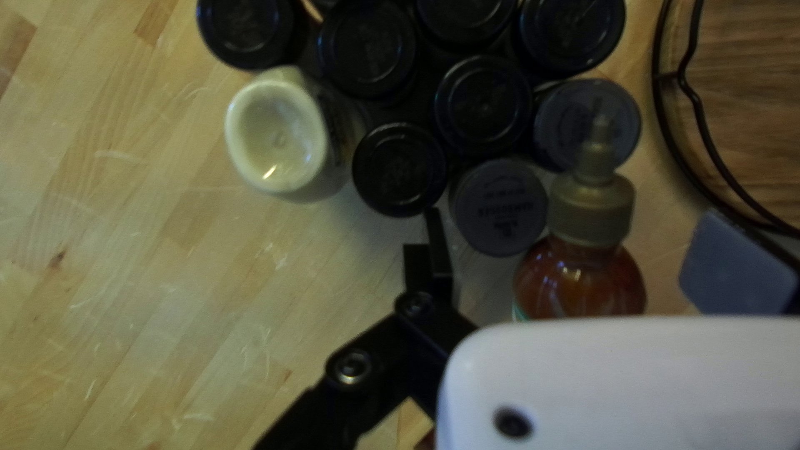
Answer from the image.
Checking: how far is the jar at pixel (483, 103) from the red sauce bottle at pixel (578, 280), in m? 0.085
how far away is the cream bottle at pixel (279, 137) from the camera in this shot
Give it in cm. 16.9
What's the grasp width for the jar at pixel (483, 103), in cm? 4.3
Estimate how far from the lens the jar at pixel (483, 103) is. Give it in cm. 18.9
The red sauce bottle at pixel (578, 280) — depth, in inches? 7.3
